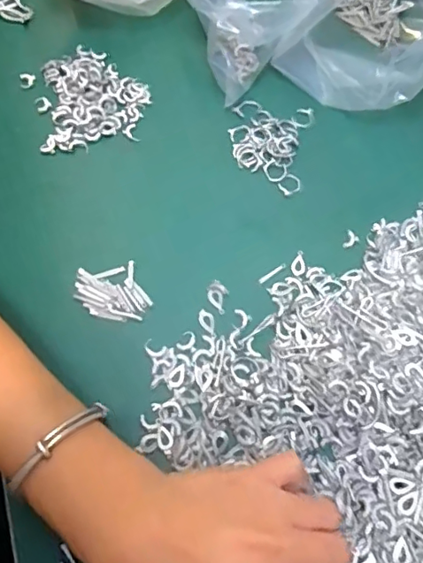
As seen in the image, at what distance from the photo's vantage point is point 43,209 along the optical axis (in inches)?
15.66

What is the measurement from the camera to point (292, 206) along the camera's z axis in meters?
0.41

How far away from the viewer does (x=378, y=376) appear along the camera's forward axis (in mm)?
343

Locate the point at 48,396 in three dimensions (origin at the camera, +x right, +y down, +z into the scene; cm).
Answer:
(-8.6, 5.9, 29.1)

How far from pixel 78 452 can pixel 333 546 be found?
0.438ft

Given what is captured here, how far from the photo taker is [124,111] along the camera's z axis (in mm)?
424

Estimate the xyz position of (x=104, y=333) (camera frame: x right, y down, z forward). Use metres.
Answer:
(-0.072, 0.034, 0.366)

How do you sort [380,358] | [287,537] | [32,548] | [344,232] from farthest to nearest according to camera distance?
1. [344,232]
2. [380,358]
3. [32,548]
4. [287,537]

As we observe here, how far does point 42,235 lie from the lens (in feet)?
1.28

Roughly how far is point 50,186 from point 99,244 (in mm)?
66

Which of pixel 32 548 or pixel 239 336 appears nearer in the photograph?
pixel 32 548

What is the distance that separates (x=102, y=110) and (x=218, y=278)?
171 millimetres

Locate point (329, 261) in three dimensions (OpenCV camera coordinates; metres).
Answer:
(0.085, -0.016, 0.390)

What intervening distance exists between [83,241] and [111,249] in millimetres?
21

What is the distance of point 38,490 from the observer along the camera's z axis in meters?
0.28

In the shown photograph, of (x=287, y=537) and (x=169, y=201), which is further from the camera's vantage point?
(x=169, y=201)

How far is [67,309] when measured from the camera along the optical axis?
1.212 ft

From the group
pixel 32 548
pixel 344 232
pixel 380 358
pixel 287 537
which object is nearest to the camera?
pixel 287 537

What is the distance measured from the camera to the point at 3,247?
385 millimetres

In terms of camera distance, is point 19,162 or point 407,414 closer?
point 407,414

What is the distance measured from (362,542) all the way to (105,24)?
0.44 meters

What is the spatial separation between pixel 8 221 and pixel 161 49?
0.20 metres

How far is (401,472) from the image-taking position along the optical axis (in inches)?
13.16
